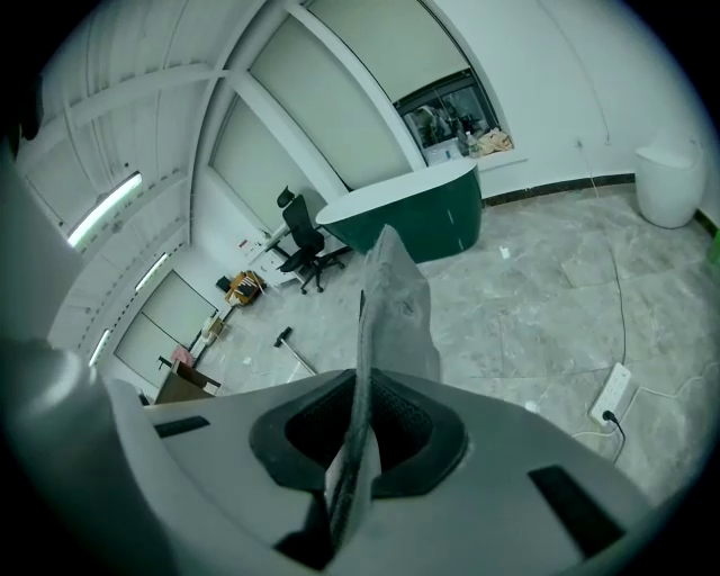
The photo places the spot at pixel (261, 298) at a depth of 12 feet.
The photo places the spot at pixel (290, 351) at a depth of 5 feet.
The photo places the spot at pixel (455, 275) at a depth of 3 feet.
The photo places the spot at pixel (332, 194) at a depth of 6 feet.
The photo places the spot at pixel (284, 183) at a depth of 6 feet.
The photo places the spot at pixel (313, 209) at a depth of 7 feet.
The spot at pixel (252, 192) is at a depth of 7 feet.
